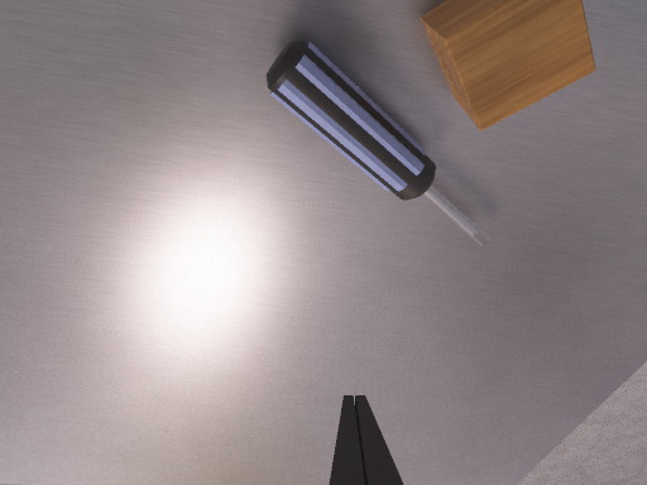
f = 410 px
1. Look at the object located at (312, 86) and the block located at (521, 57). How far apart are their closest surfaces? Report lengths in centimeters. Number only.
2.1
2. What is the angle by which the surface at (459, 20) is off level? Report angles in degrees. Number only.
89
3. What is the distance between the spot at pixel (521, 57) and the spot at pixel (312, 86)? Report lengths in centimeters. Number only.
6.6
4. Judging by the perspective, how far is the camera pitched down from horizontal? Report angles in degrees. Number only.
52
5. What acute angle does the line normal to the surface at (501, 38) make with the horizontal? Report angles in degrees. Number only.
90
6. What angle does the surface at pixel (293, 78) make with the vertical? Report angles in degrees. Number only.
83
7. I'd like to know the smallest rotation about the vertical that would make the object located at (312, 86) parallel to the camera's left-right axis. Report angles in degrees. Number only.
41
